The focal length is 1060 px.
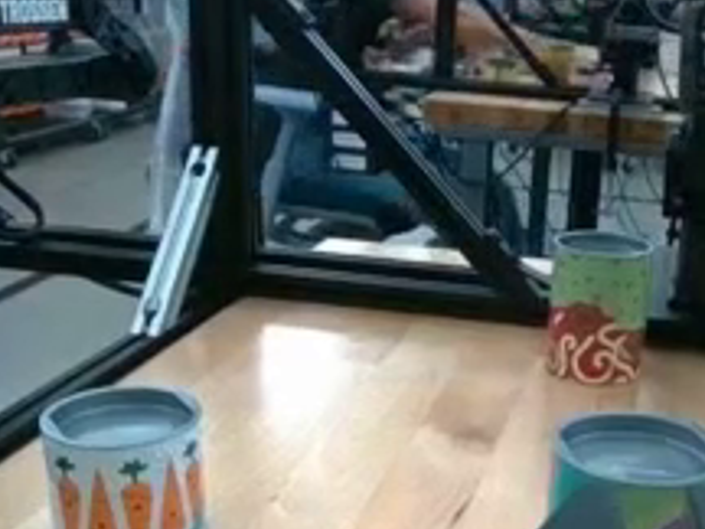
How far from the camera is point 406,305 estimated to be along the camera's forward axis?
0.79 m

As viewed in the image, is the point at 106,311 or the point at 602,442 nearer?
the point at 602,442

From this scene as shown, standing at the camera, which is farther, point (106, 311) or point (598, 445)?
point (106, 311)

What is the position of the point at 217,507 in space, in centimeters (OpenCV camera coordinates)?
(-6.1, 11.4, 50.4)

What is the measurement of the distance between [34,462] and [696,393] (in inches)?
14.87

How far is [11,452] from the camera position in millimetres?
565

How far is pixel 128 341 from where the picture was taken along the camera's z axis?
72.1cm

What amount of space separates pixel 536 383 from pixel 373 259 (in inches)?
9.09

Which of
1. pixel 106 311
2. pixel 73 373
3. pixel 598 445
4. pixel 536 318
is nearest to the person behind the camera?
pixel 598 445

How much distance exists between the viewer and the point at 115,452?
17.19 inches

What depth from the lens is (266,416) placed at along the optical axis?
1.985 ft

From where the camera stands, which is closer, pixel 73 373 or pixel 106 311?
pixel 73 373

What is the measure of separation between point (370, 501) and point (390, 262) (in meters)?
0.35

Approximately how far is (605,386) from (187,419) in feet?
0.95

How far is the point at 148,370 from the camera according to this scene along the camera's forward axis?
674mm

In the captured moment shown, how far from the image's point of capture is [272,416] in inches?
23.81

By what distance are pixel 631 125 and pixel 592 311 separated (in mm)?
1366

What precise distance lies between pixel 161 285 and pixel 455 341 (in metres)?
0.20

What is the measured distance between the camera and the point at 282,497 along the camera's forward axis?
0.51m

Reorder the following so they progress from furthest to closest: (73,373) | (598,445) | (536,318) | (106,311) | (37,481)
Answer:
(106,311)
(536,318)
(73,373)
(37,481)
(598,445)

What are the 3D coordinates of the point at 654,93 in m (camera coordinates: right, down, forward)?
(0.597, -0.342, 2.055)

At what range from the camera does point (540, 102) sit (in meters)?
2.03

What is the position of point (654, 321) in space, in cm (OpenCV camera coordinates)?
(21.0, 3.9, 71.3)
